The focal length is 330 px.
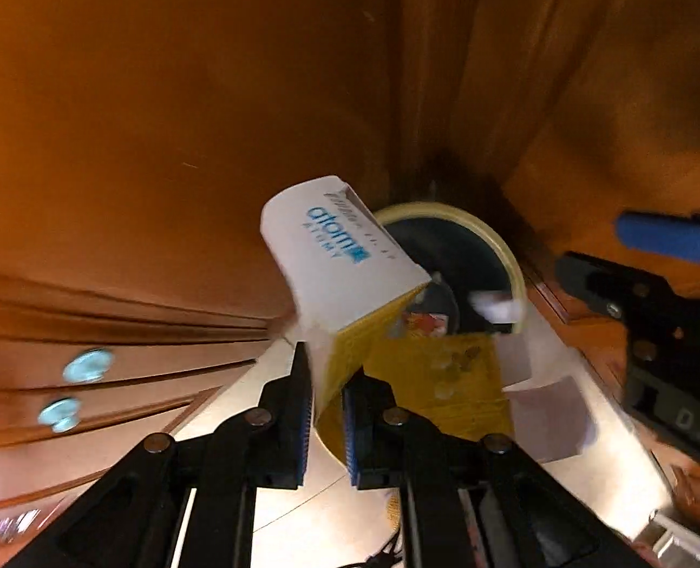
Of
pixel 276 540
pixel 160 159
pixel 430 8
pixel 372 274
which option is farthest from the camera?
pixel 276 540

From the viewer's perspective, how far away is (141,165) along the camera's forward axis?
0.105 metres

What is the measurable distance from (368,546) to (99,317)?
68.3 centimetres

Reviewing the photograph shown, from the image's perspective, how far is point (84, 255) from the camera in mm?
111

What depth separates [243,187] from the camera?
0.172 meters

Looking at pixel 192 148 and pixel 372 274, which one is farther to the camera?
pixel 192 148

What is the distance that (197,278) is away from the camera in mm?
205

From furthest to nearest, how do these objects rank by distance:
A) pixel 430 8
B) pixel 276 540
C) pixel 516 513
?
pixel 276 540, pixel 430 8, pixel 516 513

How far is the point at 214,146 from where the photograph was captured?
130 millimetres

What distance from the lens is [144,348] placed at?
0.662 feet

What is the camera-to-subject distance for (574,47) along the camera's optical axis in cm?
13.6

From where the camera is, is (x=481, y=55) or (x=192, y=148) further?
(x=481, y=55)

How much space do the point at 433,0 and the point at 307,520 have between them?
2.573 ft

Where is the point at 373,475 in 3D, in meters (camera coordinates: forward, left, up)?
(0.070, -0.006, -0.045)

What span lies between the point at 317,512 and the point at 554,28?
0.775 meters

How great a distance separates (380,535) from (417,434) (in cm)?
67.2

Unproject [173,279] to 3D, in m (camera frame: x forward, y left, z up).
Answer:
(0.183, 0.106, 0.002)

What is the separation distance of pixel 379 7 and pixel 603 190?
0.233 m

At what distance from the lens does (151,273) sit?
0.161 metres

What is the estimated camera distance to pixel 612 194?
21.1 cm

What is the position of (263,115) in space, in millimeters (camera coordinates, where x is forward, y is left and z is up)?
(137, 39, 78)

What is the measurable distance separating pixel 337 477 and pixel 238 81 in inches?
25.23
